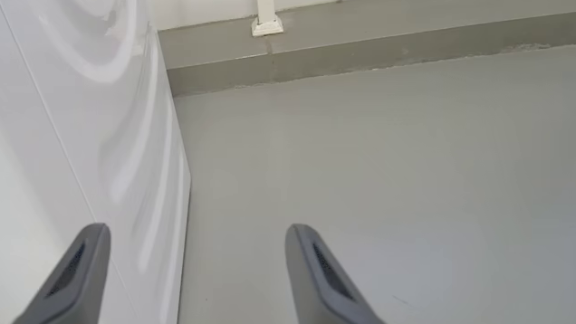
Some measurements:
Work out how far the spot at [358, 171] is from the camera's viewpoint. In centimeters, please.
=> 81.3
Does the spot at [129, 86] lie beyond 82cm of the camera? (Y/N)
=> N
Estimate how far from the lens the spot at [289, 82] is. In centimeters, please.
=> 110.1
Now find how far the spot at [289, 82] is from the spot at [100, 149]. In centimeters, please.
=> 79.5
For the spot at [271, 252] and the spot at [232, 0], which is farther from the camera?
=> spot at [232, 0]
